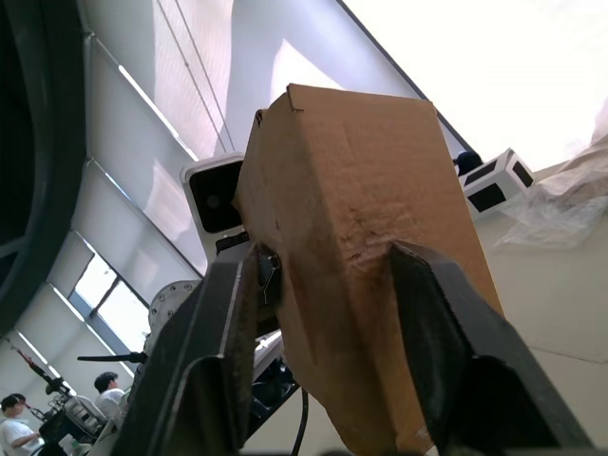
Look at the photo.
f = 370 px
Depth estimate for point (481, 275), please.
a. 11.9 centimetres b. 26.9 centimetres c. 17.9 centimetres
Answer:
a
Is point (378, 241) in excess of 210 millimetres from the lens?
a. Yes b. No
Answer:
b
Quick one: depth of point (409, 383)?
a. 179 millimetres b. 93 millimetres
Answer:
b
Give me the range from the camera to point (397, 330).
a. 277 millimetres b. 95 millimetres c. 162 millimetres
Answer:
b
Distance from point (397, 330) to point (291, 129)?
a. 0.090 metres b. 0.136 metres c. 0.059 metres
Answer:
c
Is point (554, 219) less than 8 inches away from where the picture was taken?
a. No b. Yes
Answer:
a
